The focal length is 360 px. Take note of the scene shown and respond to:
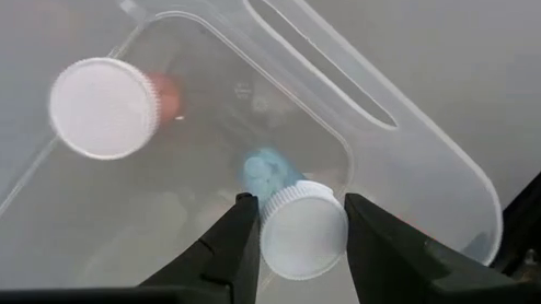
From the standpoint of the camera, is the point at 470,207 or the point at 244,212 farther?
the point at 470,207

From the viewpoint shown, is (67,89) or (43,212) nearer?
(67,89)

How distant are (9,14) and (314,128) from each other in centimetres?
13.2

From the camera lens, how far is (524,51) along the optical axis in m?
0.158

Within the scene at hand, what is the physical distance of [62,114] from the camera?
0.271ft

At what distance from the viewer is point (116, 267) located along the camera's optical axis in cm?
16.4

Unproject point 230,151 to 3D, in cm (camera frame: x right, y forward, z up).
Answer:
(-1.8, 15.9, 0.0)

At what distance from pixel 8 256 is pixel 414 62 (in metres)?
0.200

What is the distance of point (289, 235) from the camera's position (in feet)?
0.300

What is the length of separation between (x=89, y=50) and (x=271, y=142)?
8.4cm

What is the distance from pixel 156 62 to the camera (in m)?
0.148

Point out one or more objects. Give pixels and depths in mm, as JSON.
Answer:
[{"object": "white-capped medicine bottle", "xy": [303, 244], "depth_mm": 92}]

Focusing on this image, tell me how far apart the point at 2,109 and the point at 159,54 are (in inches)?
2.68

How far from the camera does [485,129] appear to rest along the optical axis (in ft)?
0.536

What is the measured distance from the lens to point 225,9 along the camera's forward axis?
0.146m

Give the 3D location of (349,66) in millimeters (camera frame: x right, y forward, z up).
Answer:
(35, 154, 37)

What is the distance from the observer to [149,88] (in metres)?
0.085
